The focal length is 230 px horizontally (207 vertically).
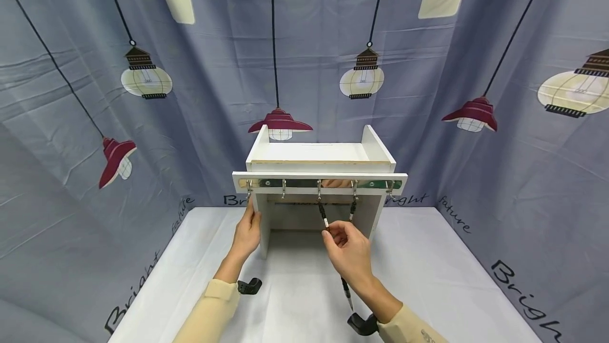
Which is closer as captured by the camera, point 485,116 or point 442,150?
point 485,116

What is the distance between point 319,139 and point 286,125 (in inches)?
4.55

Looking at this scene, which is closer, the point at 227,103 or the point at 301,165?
the point at 301,165

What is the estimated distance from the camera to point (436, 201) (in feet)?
3.00

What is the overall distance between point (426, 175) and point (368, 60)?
51.4cm

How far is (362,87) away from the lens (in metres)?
0.63

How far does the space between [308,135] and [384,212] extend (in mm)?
470

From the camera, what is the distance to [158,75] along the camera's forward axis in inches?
23.56

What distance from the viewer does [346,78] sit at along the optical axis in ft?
2.01

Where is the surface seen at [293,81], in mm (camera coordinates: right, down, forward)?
(-13, -276, 620)

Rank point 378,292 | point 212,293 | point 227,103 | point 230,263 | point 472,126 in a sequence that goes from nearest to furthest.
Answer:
point 378,292
point 212,293
point 230,263
point 227,103
point 472,126

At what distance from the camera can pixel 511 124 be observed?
58.7 centimetres

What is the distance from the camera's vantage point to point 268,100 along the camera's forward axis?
2.171ft

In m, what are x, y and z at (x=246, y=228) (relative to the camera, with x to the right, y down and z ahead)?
(-0.125, 0.153, 0.546)

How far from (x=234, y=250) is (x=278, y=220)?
0.34 metres

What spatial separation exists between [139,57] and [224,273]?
2.016 feet

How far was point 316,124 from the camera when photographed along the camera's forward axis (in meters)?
0.71

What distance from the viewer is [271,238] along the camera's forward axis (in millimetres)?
789

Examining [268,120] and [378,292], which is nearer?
[378,292]

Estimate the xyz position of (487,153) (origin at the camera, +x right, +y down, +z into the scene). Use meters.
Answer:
(0.562, -0.060, 0.668)

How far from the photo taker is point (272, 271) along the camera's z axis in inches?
26.66

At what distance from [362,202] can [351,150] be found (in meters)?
0.19

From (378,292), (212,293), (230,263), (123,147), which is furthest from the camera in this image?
(123,147)
